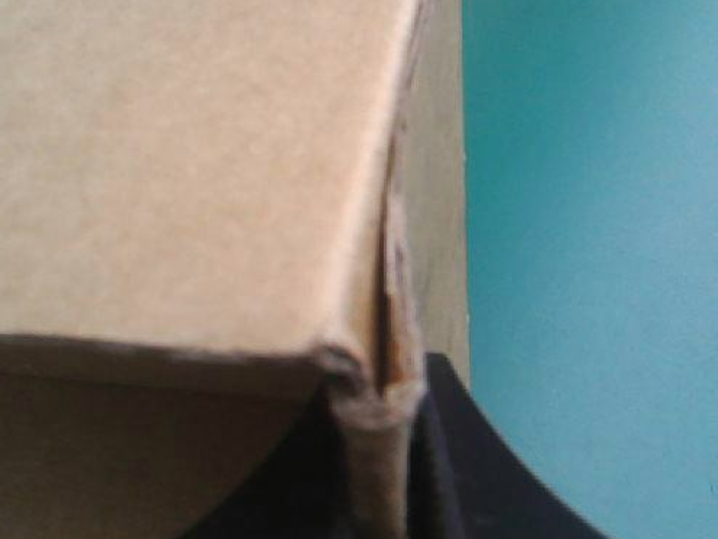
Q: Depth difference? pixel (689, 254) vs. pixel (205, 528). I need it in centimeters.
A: approx. 20.3 centimeters
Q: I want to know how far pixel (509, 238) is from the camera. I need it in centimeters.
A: approx. 29.0 centimeters
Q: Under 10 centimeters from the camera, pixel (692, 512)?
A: no
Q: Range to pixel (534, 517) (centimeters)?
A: approx. 7.5 centimeters
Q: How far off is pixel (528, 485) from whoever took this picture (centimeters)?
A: approx. 8.1 centimeters
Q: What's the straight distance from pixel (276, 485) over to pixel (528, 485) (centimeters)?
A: approx. 2.8 centimeters
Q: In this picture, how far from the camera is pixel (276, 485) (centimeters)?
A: approx. 8.1 centimeters
